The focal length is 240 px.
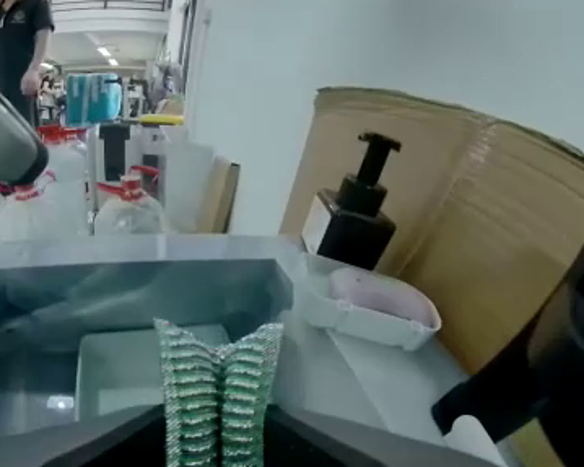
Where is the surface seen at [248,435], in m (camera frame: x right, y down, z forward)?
(-0.014, 0.083, 0.080)

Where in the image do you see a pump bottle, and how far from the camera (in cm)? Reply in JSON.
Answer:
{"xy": [355, 217], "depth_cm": 23.4}

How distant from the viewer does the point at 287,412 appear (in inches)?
3.33

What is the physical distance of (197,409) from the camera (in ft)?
0.252

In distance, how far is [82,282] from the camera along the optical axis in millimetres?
159

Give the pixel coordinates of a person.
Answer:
[15,18]

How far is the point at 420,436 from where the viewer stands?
0.121 meters

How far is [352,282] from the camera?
200mm

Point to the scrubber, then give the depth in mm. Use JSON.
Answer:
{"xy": [220, 427], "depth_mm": 80}

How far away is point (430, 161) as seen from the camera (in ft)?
0.897

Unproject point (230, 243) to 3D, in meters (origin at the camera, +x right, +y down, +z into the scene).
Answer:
(-0.065, 0.009, 0.257)

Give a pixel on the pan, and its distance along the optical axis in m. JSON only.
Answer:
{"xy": [124, 370], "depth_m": 0.188}

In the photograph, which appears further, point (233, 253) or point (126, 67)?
point (126, 67)

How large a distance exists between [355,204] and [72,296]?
280mm

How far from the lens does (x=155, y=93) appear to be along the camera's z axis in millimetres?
3622

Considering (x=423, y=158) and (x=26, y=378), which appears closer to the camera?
(x=26, y=378)

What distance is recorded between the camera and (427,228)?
0.269 m

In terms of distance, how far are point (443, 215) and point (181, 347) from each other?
273 millimetres

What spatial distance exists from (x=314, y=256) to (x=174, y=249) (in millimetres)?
134
